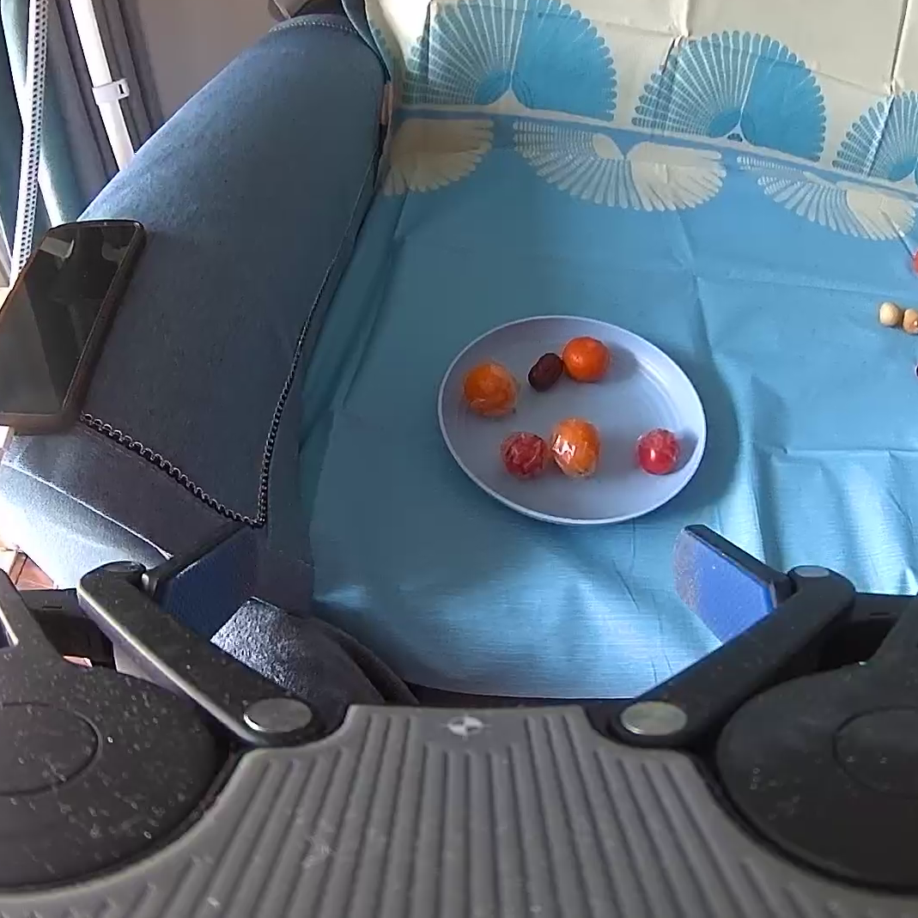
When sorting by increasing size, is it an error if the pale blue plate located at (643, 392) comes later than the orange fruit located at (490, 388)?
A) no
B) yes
A
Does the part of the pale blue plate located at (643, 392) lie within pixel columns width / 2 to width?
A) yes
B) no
A
